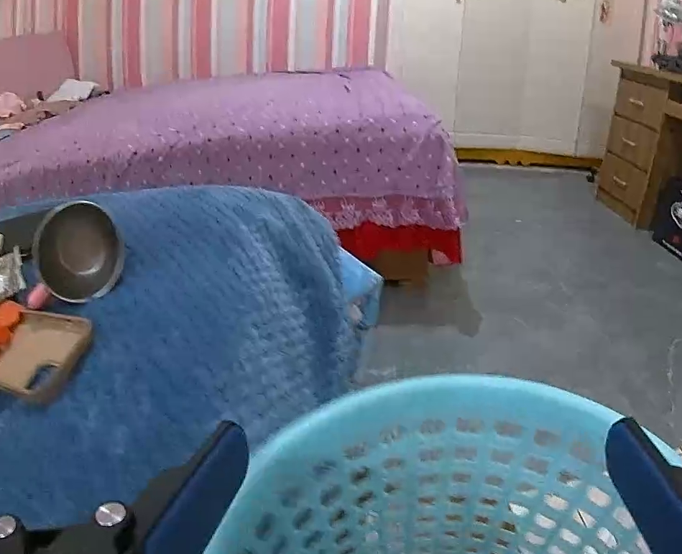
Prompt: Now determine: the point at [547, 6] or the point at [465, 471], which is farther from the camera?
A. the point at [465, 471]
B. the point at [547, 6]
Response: B. the point at [547, 6]

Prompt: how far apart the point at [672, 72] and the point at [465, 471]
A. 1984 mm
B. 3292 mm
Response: A. 1984 mm

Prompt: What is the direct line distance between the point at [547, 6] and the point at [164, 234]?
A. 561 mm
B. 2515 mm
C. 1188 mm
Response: B. 2515 mm

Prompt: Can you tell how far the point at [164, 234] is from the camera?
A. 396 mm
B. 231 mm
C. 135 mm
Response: A. 396 mm

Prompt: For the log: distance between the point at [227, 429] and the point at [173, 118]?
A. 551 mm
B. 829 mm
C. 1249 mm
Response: C. 1249 mm

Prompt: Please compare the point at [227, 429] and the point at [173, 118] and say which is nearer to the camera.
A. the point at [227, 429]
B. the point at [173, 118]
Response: A. the point at [227, 429]

